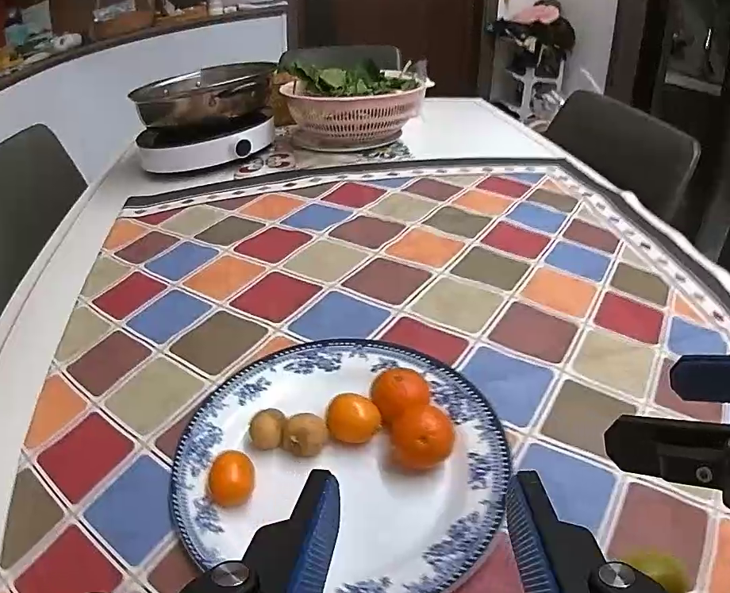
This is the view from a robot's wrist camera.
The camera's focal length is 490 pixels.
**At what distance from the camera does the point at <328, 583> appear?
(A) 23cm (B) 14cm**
(A) 23cm

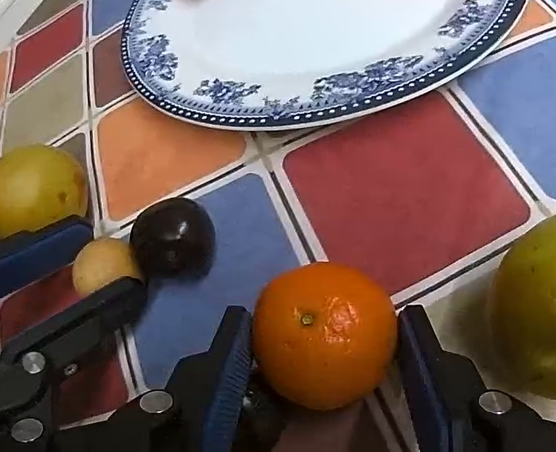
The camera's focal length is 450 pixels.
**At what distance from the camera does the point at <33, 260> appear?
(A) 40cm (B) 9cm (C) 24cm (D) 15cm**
(D) 15cm

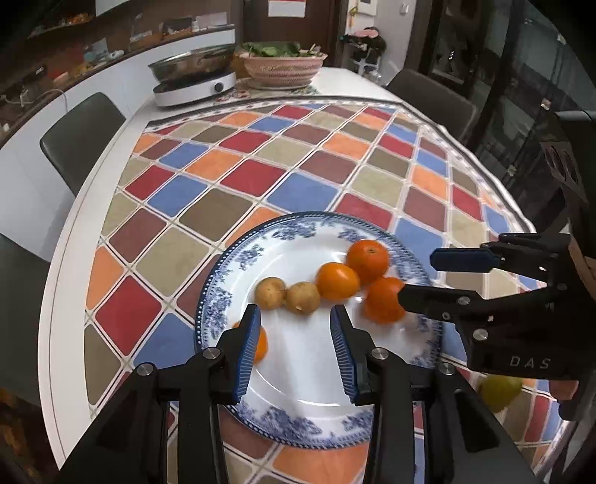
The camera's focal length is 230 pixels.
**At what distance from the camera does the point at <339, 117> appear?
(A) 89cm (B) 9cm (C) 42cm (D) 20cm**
(C) 42cm

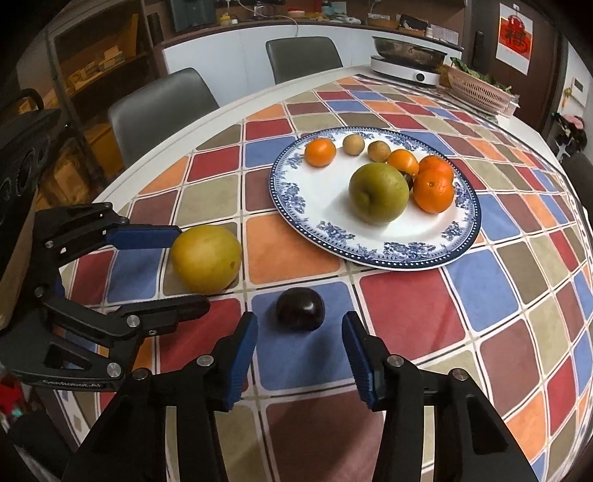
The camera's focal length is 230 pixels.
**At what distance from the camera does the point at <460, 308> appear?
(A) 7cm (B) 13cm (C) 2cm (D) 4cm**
(B) 13cm

